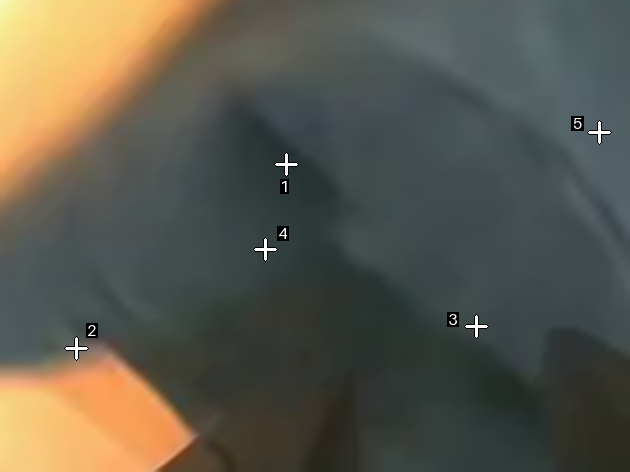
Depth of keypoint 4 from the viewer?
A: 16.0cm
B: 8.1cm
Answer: A: 16.0cm
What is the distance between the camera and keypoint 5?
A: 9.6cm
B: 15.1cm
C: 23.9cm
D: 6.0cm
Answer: B: 15.1cm
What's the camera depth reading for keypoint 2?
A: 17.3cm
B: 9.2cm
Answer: A: 17.3cm
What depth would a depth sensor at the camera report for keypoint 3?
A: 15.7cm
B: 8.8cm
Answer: A: 15.7cm
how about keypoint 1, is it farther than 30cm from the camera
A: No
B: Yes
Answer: A: No
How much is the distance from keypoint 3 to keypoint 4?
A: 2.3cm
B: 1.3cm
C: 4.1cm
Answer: C: 4.1cm
